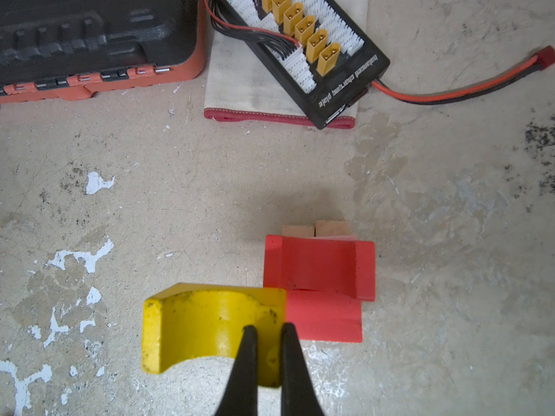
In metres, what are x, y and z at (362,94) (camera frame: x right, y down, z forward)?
(0.066, -0.083, 0.188)

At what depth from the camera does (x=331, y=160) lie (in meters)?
0.199

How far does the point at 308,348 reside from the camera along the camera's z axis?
18.1cm

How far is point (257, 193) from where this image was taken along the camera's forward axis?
20.0 cm

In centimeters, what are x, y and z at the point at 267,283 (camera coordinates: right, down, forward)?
(-0.6, 3.8, 12.8)

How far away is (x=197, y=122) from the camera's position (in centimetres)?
21.4

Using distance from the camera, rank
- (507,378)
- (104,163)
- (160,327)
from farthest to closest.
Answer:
(104,163)
(507,378)
(160,327)

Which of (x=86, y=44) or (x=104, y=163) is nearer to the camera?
(x=86, y=44)

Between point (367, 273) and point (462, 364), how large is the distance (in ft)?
0.387

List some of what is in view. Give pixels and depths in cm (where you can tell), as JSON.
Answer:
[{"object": "red arch", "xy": [319, 268], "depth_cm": 14.2}, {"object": "yellow arch", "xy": [198, 324]}]

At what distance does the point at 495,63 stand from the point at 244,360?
0.892 feet

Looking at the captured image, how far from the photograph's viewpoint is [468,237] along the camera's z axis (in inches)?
7.20

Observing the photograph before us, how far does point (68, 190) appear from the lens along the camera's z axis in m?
0.216

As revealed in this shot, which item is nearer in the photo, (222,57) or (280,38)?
(280,38)

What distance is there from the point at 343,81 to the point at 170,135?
157mm

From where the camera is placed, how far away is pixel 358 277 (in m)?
0.125

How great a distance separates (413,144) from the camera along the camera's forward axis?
0.641ft

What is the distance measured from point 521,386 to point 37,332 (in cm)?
38.3
